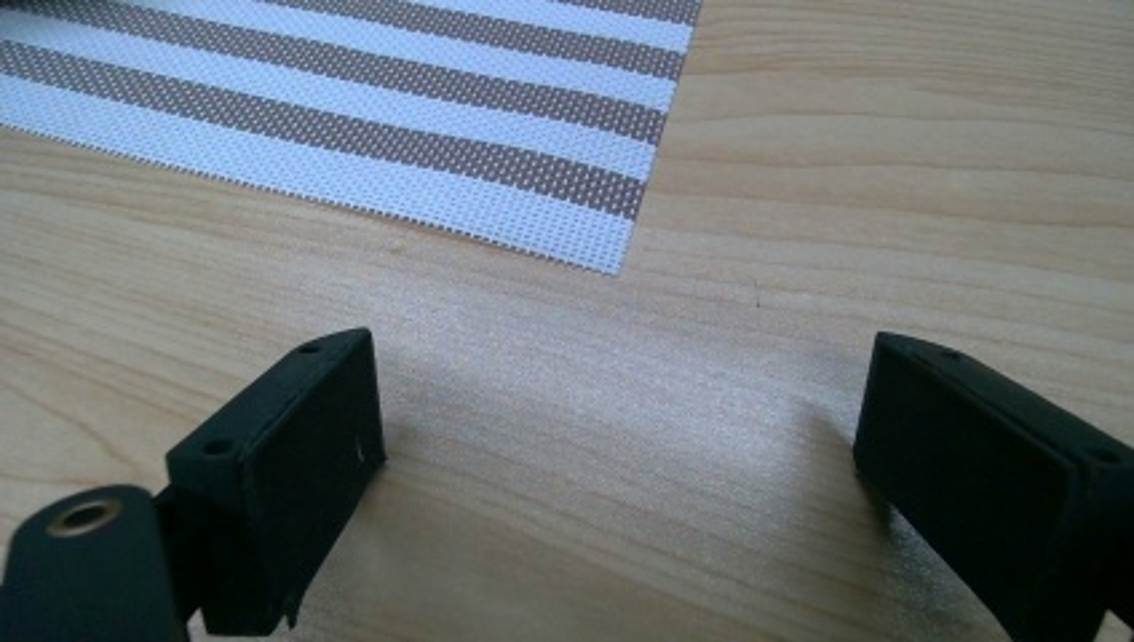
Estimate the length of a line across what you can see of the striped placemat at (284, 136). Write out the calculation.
Physical size ~ 14.6 cm
Edges: (44, 136), (659, 136)
Size in pixels = 659 - 44 = 615 px
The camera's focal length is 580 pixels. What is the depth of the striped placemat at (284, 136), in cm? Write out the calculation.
Depth = focal length * physical size / size in pixels = 580 * 14.6 / 615 = 13.8 cm
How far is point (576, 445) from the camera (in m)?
0.101
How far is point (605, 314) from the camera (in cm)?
11.4
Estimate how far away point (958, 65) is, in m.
0.149
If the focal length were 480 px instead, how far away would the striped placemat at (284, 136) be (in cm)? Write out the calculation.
Depth = focal length * physical size / size in pixels = 480 * 14.6 / 615 = 11.4 cm
